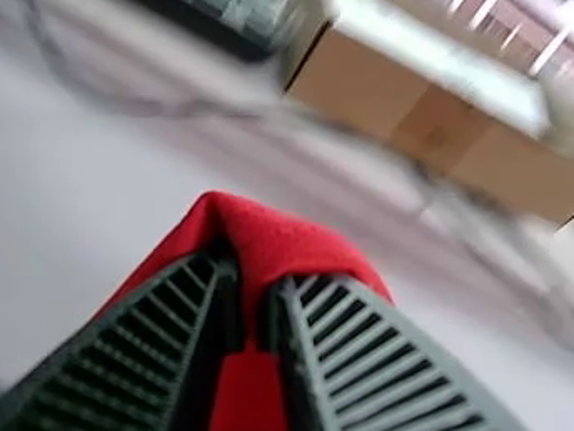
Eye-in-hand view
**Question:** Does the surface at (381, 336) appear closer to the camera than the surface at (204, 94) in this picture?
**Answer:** yes

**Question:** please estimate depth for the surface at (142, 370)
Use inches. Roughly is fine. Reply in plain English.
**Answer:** 4 in.

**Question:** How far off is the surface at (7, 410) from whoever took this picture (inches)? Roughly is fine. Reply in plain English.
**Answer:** The surface at (7, 410) sits about 3 in away.

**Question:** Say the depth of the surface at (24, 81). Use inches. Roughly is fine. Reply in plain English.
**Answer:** It's about 17 in away.

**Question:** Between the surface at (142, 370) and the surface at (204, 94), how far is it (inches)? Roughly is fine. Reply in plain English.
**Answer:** Roughly 15 in.

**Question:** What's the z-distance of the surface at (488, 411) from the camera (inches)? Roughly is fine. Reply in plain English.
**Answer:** Roughly 4 in from the viewpoint.

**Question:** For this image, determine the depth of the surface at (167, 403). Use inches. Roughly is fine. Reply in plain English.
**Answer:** Looks like 4 in.

